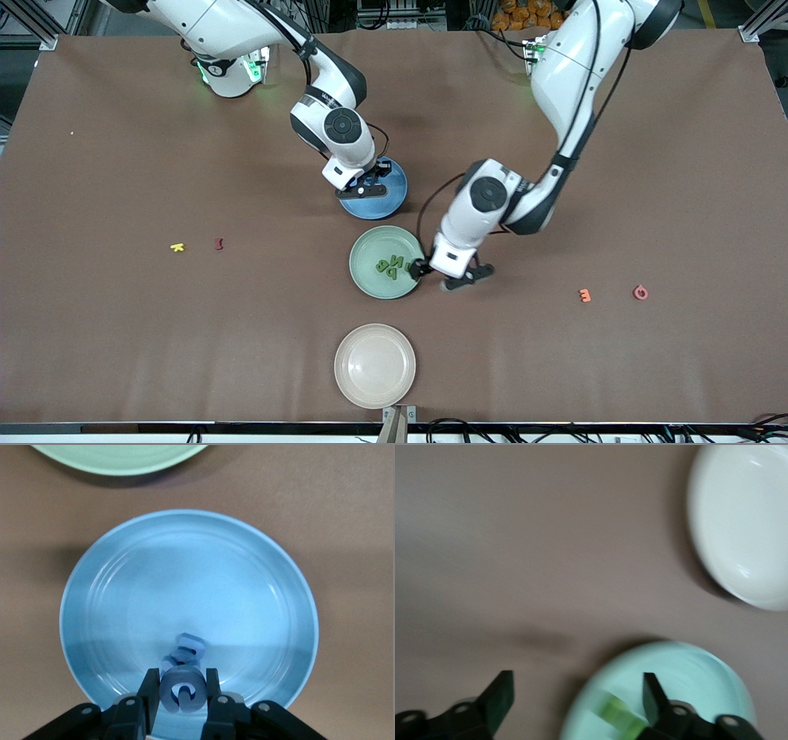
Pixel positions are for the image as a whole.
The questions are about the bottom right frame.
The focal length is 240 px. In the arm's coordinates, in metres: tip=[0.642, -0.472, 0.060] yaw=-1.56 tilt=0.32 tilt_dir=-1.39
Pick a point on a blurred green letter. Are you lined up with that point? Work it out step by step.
Blurred green letter: pixel (616, 714)
Where the gripper would land: (562, 660)
Error right in the picture ≈ 0.051 m
Error up in the picture ≈ -0.058 m
Picture right, in the arm's axes = (cos(yaw), sin(yaw)) = (cos(-1.56), sin(-1.56)) = (0.011, -1.000)
Picture up, in the arm's axes = (-sin(yaw), cos(yaw)) = (1.000, 0.011)
Move = error right * picture right + error up * picture up = 0.051 * (0.011, -1.000) + (-0.058) * (1.000, 0.011) = (-0.057, -0.052) m
Goal = tip + move = (0.642, -0.472) + (-0.057, -0.052) = (0.585, -0.524) m
Distance to move = sqrt((-0.057)^2 + (-0.052)^2) = 0.077 m
Lined up (within 0.02 m)? 0.077 >= 0.02, so no
